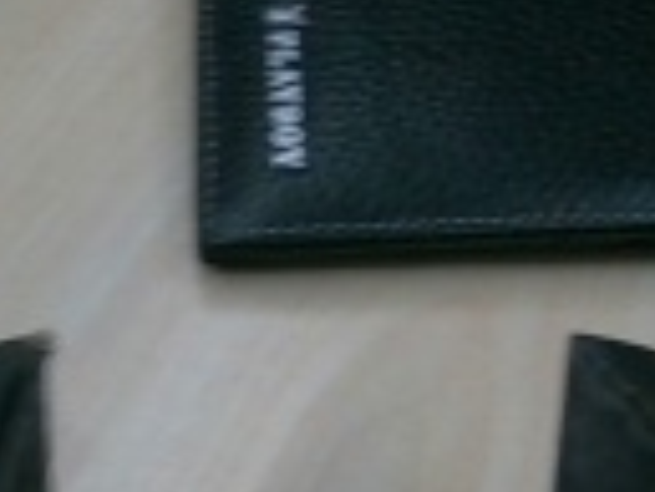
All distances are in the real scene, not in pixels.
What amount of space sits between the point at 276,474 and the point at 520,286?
49mm

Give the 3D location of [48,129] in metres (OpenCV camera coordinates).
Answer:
(-0.047, -0.019, 0.183)

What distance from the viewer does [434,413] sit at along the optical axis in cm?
15.6

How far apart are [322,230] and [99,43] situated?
0.207 ft

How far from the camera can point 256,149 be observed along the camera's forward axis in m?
0.169

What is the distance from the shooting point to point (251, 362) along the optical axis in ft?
0.521

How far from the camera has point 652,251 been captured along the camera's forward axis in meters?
0.176

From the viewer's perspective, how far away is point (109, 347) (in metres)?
0.159

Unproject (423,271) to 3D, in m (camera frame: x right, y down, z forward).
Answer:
(0.014, 0.004, 0.171)

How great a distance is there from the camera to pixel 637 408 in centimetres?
9.0

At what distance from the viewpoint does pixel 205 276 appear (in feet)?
0.549

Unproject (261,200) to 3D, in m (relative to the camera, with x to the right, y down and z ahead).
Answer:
(-0.010, -0.007, 0.164)

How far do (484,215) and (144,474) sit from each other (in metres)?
0.062

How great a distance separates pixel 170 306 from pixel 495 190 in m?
0.051

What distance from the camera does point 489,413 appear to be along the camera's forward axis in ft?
0.514

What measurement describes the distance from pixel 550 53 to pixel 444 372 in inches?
2.25

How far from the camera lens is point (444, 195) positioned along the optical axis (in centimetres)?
16.6

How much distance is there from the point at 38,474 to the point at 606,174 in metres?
0.107
